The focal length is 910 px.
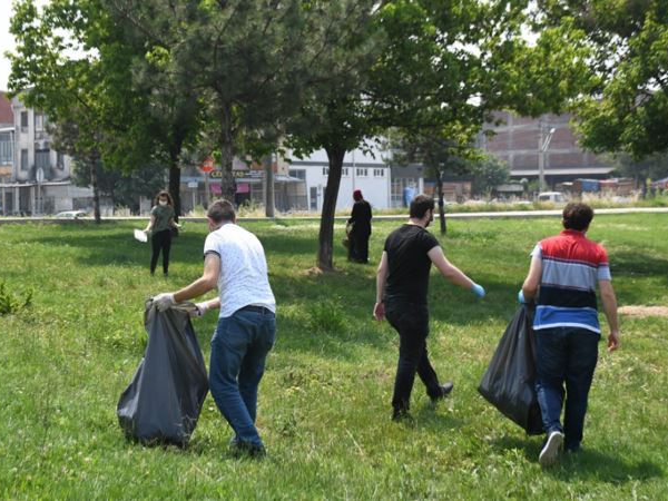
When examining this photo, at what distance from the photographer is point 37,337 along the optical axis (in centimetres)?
1023

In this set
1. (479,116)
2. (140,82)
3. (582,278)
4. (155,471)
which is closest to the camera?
(155,471)

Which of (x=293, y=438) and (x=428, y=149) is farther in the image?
(x=428, y=149)

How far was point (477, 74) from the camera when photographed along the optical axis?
1832cm

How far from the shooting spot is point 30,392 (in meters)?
7.53

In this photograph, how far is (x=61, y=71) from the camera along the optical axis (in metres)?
28.9

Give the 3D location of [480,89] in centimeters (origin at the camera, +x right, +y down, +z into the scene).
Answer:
(294, -324, 1849)

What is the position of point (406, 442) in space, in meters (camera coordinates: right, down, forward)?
(0.55, 1.46, 6.94)

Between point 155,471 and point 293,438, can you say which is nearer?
point 155,471

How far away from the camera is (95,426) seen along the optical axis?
6640 millimetres

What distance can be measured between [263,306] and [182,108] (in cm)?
1072

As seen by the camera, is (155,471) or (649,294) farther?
(649,294)

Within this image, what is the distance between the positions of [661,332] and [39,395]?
9.84 metres

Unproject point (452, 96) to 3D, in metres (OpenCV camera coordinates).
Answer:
(2.41, -3.14, 18.67)

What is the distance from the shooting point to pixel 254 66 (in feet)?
51.4

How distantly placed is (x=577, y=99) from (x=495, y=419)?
17.5m

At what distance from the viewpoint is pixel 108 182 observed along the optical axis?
63437 mm

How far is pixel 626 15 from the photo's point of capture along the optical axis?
22.4 meters

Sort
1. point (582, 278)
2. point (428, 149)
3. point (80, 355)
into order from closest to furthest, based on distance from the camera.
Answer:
1. point (582, 278)
2. point (80, 355)
3. point (428, 149)

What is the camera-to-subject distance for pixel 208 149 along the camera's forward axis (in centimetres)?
2091

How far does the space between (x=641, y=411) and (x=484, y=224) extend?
108ft

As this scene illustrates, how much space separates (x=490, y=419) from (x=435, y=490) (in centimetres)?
209

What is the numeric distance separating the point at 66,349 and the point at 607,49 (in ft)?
60.0
